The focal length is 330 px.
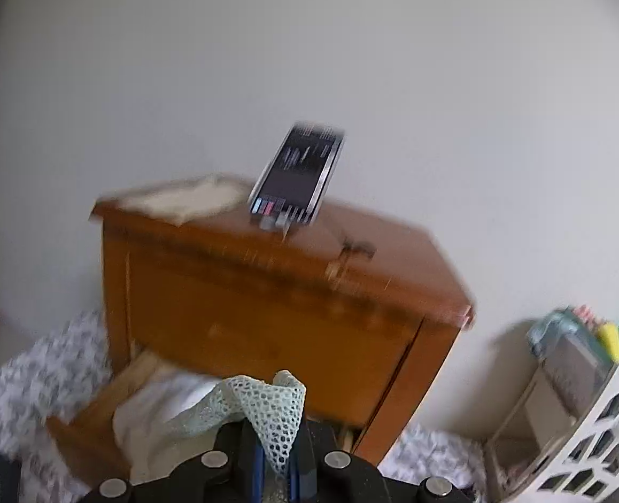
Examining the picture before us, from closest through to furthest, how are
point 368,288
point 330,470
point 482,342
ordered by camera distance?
point 330,470
point 368,288
point 482,342

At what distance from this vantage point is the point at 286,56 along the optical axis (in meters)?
0.660

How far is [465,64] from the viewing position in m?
0.583

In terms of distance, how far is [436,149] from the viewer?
0.650 m

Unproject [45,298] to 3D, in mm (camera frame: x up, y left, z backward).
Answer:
(-151, 1119, -1062)

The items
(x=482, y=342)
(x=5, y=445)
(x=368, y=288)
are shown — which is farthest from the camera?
(x=482, y=342)

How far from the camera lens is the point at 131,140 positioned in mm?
792

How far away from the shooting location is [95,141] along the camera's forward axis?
81.5 cm

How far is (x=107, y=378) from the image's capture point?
66.6 cm

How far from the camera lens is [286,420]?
0.288ft

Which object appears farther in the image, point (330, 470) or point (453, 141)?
point (453, 141)

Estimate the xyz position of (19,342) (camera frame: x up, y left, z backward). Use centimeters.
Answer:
(-39.4, 145.9, -113.0)

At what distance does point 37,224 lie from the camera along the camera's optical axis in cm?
96.3

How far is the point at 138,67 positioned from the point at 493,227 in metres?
0.983

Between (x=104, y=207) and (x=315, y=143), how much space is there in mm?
295

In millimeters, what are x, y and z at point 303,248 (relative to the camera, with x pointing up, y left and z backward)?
(3, 6, -338)

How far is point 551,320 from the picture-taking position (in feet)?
1.953

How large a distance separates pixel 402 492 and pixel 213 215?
36.7 centimetres

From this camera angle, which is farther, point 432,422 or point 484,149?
point 432,422

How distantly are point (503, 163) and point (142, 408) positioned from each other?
848 mm

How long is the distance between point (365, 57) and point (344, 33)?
7.8 cm

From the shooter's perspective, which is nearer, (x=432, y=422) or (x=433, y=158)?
(x=433, y=158)

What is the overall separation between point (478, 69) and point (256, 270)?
0.654 metres
